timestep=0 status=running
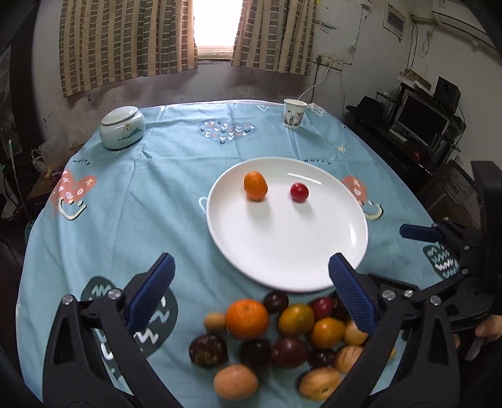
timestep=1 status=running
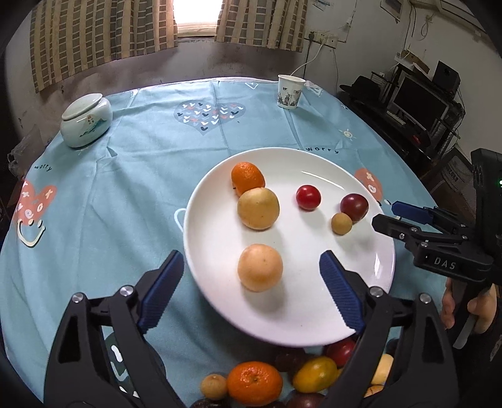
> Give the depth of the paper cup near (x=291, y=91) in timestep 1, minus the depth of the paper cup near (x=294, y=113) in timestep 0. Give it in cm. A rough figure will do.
-11 centimeters
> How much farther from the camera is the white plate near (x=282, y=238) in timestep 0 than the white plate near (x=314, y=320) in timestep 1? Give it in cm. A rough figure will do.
12 centimeters
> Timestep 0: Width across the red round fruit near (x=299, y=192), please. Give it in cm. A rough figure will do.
3 centimeters
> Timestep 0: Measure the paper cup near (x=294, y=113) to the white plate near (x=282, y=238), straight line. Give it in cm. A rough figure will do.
41 centimeters
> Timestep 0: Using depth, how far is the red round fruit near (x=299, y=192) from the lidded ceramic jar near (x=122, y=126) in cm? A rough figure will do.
44 centimeters
